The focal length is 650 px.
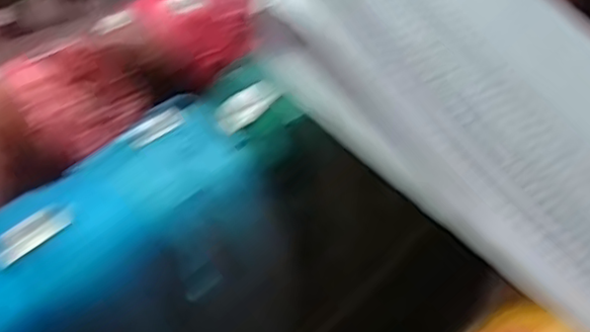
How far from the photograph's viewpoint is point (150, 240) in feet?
1.048

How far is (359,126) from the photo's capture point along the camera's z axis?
0.360 meters

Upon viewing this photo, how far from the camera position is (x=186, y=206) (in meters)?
0.328

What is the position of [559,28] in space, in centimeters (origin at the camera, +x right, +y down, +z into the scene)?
(18.8, -9.8, 45.9)

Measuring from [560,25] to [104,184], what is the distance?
0.332 m

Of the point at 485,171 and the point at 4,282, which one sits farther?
the point at 485,171

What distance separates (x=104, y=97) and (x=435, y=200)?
25.9cm

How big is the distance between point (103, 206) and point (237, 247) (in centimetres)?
7.3

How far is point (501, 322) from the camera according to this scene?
0.389m

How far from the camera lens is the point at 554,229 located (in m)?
0.383

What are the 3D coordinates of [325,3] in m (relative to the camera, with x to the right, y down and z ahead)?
(0.018, -0.095, 0.378)

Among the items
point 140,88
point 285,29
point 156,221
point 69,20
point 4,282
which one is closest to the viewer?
point 4,282

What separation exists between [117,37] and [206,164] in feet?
0.656

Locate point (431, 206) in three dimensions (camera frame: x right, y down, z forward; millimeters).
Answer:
(75, 22, 358)

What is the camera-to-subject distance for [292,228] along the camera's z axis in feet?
1.270

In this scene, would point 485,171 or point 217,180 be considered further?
point 485,171

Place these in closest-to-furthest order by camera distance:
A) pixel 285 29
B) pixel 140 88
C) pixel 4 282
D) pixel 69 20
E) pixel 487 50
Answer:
pixel 4 282, pixel 285 29, pixel 487 50, pixel 140 88, pixel 69 20

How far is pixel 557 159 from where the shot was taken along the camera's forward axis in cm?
41.4

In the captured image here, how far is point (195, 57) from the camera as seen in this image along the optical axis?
519mm

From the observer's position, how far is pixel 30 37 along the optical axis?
1982 millimetres

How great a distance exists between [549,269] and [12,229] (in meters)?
0.283

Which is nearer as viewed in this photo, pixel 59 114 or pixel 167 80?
pixel 59 114

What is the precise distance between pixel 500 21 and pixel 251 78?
188 mm
